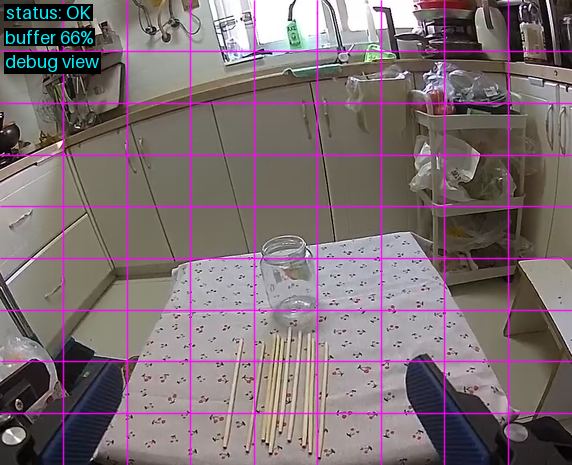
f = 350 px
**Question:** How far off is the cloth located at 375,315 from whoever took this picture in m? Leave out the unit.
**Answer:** 0.53

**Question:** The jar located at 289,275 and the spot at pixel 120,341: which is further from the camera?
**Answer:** spot at pixel 120,341

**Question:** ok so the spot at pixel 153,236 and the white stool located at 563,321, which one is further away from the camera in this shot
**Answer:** spot at pixel 153,236

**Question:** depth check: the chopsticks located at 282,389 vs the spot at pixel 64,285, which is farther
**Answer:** spot at pixel 64,285

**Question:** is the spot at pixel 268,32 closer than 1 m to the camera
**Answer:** no

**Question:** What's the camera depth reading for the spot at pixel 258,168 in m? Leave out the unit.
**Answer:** 1.34

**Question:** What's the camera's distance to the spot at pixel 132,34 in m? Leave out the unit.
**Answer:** 1.59

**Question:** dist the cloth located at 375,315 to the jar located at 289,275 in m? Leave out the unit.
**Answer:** 0.15

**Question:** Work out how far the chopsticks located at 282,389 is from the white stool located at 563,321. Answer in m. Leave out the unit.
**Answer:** 0.67

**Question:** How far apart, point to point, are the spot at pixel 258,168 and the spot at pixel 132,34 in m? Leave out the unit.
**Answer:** 1.17

